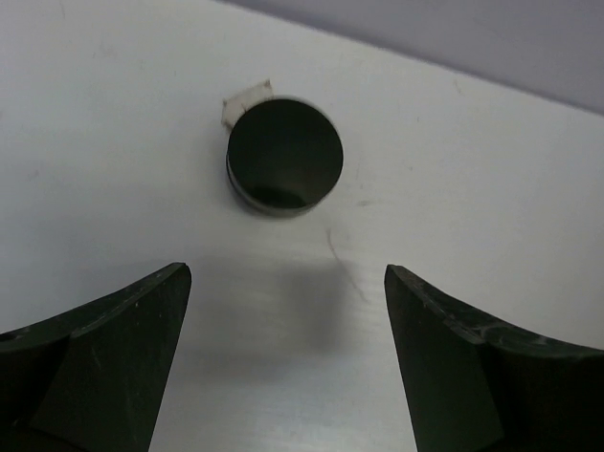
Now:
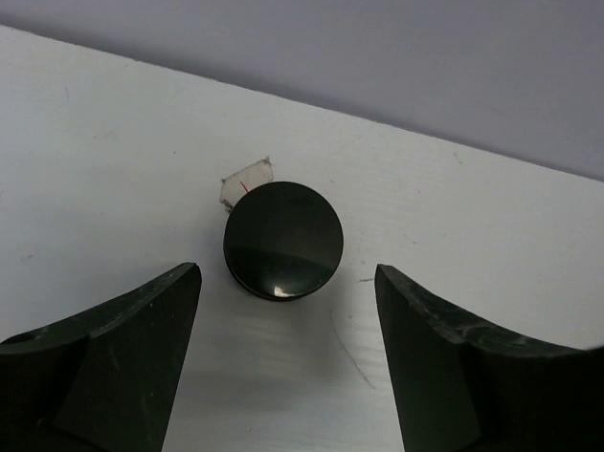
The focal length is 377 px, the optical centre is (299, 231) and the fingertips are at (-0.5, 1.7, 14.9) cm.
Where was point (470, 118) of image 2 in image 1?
[471, 44]
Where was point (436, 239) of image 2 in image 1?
[433, 167]
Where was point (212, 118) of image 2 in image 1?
[212, 39]
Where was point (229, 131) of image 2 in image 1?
[229, 52]
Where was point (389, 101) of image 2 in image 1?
[389, 24]
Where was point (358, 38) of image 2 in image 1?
out of view
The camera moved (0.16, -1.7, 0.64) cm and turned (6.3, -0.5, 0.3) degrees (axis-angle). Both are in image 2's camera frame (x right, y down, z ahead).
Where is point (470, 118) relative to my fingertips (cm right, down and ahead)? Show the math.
Match in image 1: (471, 44)
Lens distortion: small, but the point shifts too little to triangulate reliably
Depth ≈ 19.2 cm
Right of the camera = (x − centre x) × depth ÷ focal length = (470 − 299) × 19.2 ÷ 377 = 8.7 cm
Down from the camera = (y − centre y) × depth ÷ focal length = (118 − 231) × 19.2 ÷ 377 = -5.8 cm
From the fingertips = (right, down, depth) − fingertips = (8.7, -5.8, 19.2) − (-0.5, 1.7, 14.9) = (9.2, -7.5, 4.3) cm
Is that point where the fingertips would close? no
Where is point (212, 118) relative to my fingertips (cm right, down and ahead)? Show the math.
Match in image 1: (212, 39)
Lens distortion: small
Corrected for the turn = (212, 39) rotated by (-6.3, 0.5, -0.3) degrees = (219, 89)
Disparity in y = 89 − 118 = -29 px
Pixels from centre = 89 − 231 = -142 px
Depth = (focal length × move down − pixels from centre × move ahead) ÷ disparity = (377 × (-1.7) − (-142) × 0.64) ÷ (-29) = (-640.9 − (-90.88)) ÷ (-29) = -550.02 ÷ (-29) = 19.0 cm
Right of the camera = (x − centre x) × depth ÷ focal length = (212 − 299) × 19.0 ÷ 377 = -4.4 cm
Down from the camera = (y − centre y) × depth ÷ focal length = (118 − 231) × 19.0 ÷ 377 = -5.7 cm
From the fingertips = (right, down, depth) − fingertips = (-4.4, -5.7, 19.0) − (-0.5, 1.7, 14.9) = (-3.9, -7.4, 4.1) cm
Is that point where the fingertips would close? no
